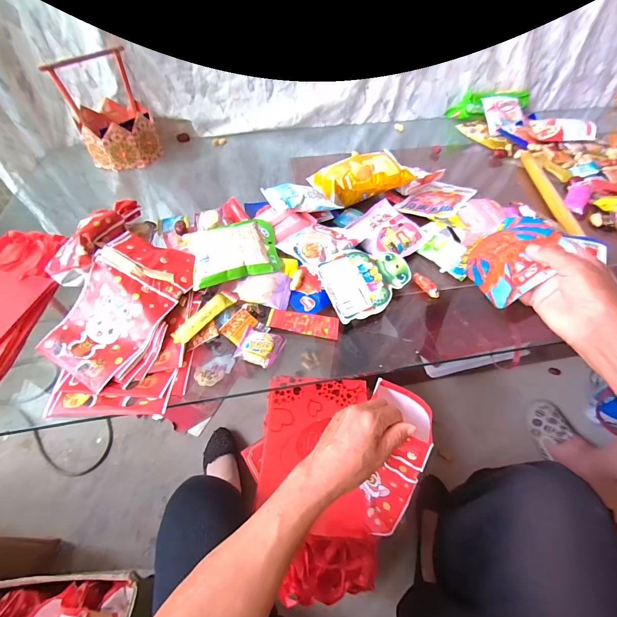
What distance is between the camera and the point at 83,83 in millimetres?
763

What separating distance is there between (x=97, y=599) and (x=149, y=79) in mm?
1053

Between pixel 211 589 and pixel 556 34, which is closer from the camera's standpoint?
pixel 211 589

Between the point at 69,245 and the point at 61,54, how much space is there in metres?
0.56

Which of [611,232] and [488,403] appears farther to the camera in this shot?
[488,403]

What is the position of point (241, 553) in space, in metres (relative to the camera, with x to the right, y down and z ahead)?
(-0.060, 0.221, 0.279)

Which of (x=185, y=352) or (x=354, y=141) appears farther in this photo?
(x=354, y=141)

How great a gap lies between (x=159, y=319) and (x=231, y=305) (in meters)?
0.10

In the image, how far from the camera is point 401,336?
34.68 inches

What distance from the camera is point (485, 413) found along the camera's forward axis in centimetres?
92.2

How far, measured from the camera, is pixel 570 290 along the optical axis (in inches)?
12.12

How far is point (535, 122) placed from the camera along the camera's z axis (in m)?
0.84

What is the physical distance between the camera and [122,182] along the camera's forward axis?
2.902ft

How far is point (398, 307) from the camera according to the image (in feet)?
2.90

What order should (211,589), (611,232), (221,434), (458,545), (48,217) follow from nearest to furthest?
(211,589) → (458,545) → (611,232) → (221,434) → (48,217)

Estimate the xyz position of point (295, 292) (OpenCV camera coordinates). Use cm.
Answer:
(-2.1, -2.6, 50.6)

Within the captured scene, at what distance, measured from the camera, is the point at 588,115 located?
102.0 cm

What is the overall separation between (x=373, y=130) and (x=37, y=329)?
98.9 centimetres

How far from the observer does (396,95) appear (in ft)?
2.88

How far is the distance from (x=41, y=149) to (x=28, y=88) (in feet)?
0.43

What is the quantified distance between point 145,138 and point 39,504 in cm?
92.4

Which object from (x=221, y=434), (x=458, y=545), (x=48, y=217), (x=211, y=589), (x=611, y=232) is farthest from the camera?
(x=48, y=217)

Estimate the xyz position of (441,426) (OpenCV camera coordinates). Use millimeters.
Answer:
(403, 355, 934)
